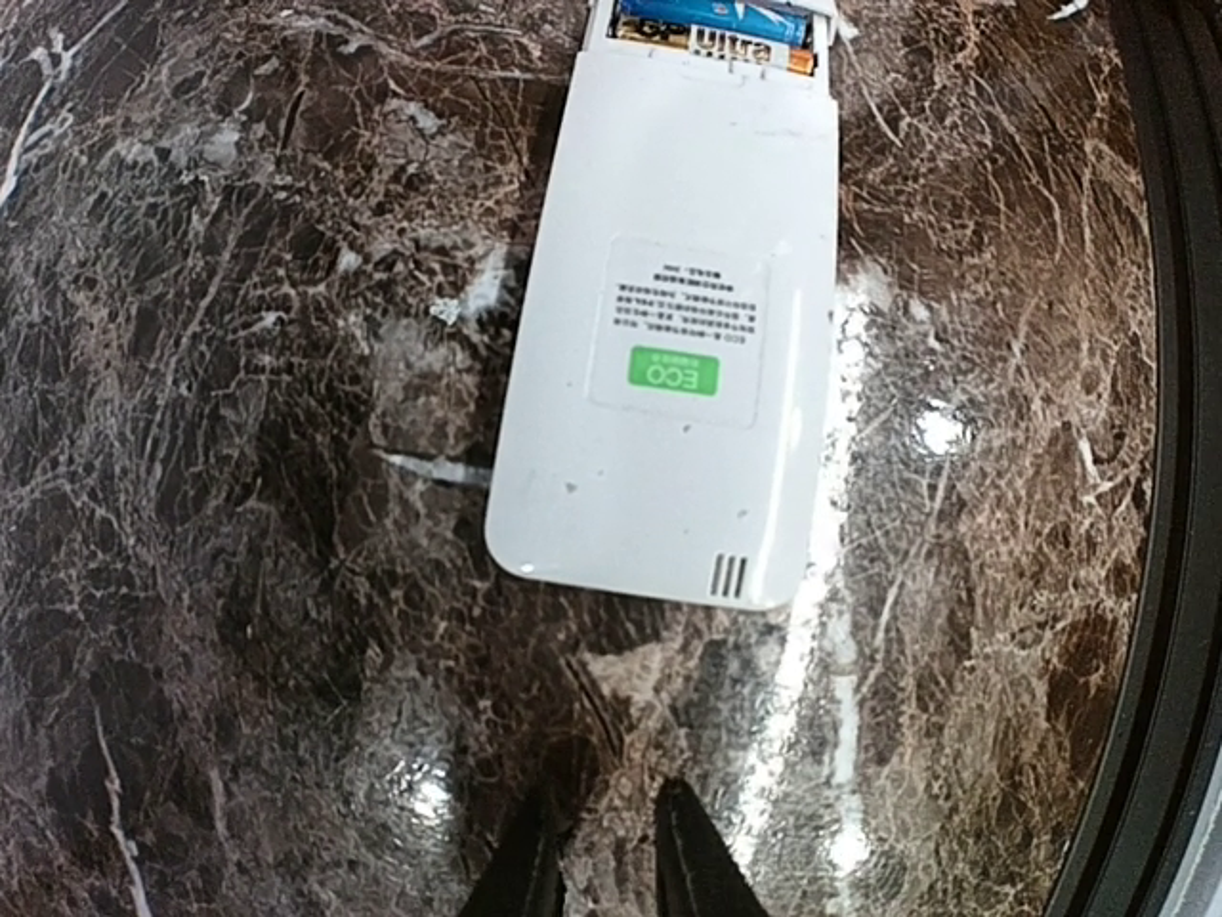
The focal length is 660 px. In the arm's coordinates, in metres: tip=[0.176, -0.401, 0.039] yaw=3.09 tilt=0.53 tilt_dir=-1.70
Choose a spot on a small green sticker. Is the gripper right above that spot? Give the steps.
Small green sticker: at (690, 373)
Spot straight below the gripper: (603, 755)
Offset right in the image ≈ 0.014 m
Offset up in the image ≈ 0.069 m
Image right, in the arm's axes = (cos(yaw), sin(yaw)) = (cos(3.09), sin(3.09)) = (-0.999, 0.052)
Image up, in the arm's axes = (-sin(yaw), cos(yaw)) = (-0.052, -0.999)
Move = offset right * image right + offset up * image up = 0.014 * (-0.999, 0.052) + 0.069 * (-0.052, -0.999) = (-0.018, -0.068) m
Target = tip + move = (0.176, -0.401) + (-0.018, -0.068) = (0.158, -0.469) m
Length of the move = sqrt((-0.018)^2 + (-0.068)^2) = 0.070 m
Lined up (within 0.02 m)? 0.070 >= 0.02, so no
